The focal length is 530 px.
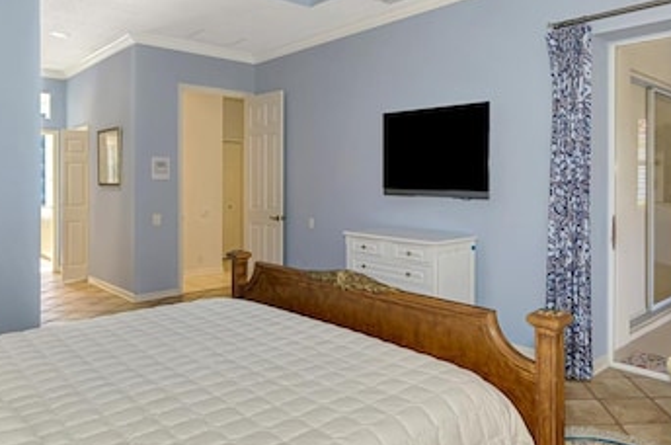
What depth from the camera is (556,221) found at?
3.32 metres

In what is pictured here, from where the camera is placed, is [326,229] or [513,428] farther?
[326,229]

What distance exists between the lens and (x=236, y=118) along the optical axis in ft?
27.3

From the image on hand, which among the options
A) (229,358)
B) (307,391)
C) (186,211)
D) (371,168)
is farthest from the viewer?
(186,211)

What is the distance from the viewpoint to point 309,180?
5.74 metres

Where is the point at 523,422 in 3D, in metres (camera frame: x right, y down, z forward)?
(0.61, 0.63, 1.65)

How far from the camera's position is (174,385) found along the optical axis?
5.82 feet

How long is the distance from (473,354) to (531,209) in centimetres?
205

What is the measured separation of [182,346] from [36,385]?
0.45 metres

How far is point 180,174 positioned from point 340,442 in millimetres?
5428

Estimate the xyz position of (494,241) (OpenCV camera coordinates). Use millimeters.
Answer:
(1207, 137, 3852)

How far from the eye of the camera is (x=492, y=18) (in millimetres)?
3749

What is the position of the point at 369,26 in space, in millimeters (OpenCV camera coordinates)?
(341, -1811, 4826)

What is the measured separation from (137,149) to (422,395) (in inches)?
206

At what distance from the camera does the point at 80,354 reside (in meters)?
2.16

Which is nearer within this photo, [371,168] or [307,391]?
[307,391]

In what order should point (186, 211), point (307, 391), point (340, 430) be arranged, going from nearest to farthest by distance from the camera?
point (340, 430)
point (307, 391)
point (186, 211)

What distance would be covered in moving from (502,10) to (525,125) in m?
0.89

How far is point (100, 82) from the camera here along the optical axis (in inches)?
274

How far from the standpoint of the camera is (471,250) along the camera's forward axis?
3958 mm

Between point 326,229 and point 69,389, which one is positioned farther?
point 326,229

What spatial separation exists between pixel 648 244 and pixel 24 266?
4846 millimetres

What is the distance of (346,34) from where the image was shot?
512 cm
